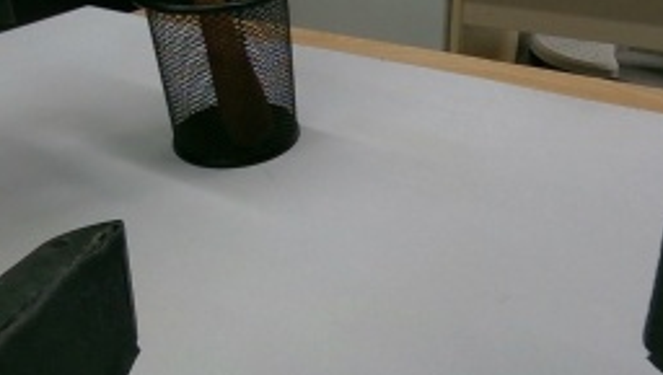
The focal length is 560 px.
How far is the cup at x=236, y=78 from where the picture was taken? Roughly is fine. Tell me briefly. Approximately 32cm.
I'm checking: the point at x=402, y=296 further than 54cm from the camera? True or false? False.
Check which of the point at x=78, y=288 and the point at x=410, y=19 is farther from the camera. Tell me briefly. The more distant is the point at x=410, y=19.
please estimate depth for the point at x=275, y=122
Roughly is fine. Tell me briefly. Somewhere near 35cm.
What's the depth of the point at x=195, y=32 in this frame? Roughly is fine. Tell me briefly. It's 30cm away.
